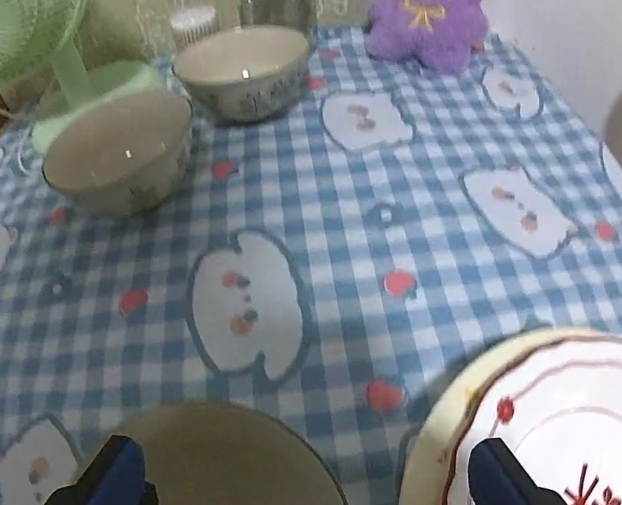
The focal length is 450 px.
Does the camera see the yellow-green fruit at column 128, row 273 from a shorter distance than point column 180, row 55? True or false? can't see any yellow-green fruit
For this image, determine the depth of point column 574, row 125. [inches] around 15.5 inches
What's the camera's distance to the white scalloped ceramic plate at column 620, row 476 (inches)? around 6.9 inches
